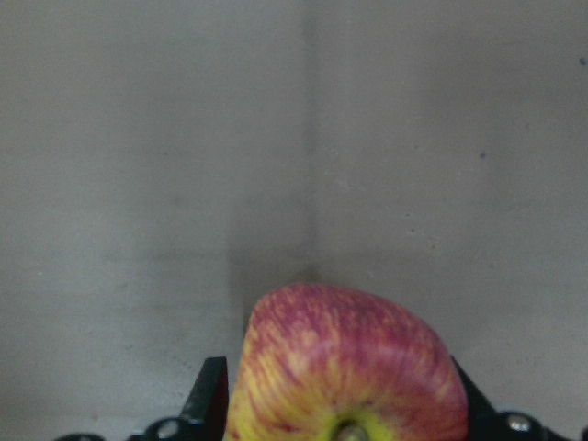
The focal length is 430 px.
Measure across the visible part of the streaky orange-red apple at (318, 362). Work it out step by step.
True size ≈ 5.5 cm
Opposite edges: (240, 362), (453, 362)
Size in the image = 453 − 240 = 213 px
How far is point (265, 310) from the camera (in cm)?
11.7
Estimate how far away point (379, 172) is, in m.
0.155
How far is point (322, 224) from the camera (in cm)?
15.8
